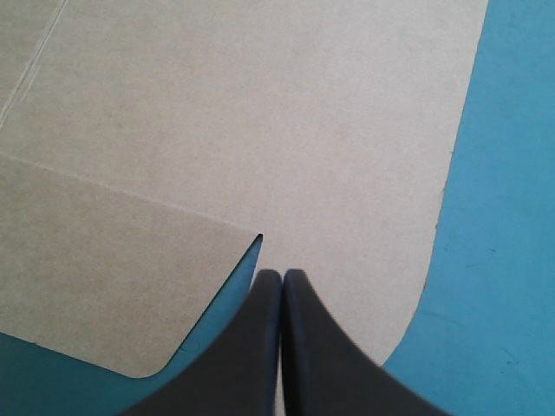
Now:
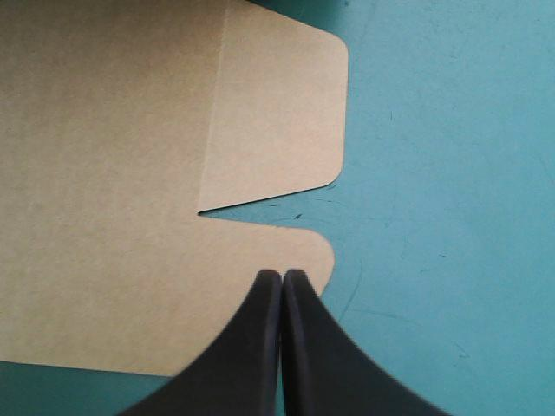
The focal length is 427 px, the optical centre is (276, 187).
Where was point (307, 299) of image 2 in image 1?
on the gripper
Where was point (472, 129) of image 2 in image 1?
[529, 110]
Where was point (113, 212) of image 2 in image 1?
[131, 192]
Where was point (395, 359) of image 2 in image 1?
[436, 362]
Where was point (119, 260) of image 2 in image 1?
[137, 243]
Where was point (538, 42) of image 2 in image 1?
out of view
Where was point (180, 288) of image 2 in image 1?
[202, 275]
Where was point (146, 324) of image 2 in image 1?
[164, 313]
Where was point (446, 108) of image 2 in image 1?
[500, 86]
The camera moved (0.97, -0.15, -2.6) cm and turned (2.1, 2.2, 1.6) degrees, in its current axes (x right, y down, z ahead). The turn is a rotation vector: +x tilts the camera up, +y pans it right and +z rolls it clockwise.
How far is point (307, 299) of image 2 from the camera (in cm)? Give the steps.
Same point in image 1: it moves with the camera, so can't triangulate
Estimated depth: about 10.0 cm
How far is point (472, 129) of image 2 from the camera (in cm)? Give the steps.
Same point in image 1: (529, 110)
Lens distortion: small
Without the rotation = (529, 110) rotated by (-2.1, -2.2, -1.6) degrees = (504, 121)
Shift in x = 504 - 472 = 32 px
Pixels from centre = 504 - 276 = 228 px
Depth = (focal length * move right - pixels from centre * move ahead) / shift = (427 * 0.97 - 228 * (-2.6)) / 32 = (414.19 - (-592.8)) / 32 = 1006.99 / 32 = 31.5 cm
